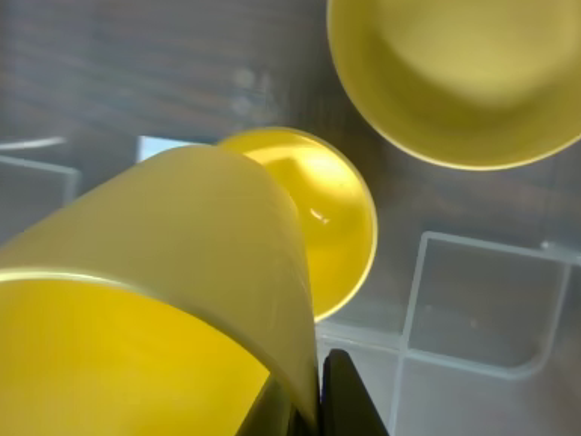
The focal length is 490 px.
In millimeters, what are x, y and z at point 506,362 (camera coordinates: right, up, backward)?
(118, -79, -262)

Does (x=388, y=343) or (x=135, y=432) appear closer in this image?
(x=135, y=432)

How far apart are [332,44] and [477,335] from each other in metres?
0.172

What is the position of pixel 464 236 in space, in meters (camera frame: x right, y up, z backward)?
(0.093, -0.010, -0.257)

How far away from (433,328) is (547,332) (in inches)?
2.33

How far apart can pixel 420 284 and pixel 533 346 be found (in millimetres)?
68

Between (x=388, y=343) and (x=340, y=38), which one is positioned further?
(x=388, y=343)

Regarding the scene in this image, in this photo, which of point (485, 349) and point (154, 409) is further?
point (485, 349)

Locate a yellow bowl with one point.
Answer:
(104, 337)

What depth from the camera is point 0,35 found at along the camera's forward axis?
0.293 m

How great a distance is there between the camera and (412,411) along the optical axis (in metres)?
0.275

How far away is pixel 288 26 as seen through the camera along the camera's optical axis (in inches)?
10.23

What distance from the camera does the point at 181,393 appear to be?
12.2cm

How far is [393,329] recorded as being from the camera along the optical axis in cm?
27.1

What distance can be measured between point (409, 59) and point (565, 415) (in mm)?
207

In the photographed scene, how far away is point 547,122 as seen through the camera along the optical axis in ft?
0.654

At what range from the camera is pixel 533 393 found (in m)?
0.261

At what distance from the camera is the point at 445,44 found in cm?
23.0
